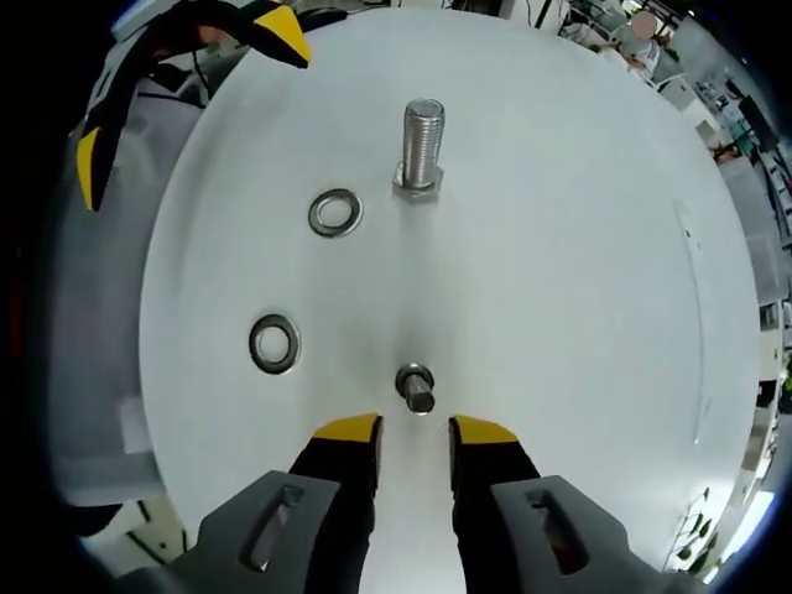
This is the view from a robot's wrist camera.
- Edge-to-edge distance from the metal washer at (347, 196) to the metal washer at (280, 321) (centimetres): 5.3
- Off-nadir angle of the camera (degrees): 11
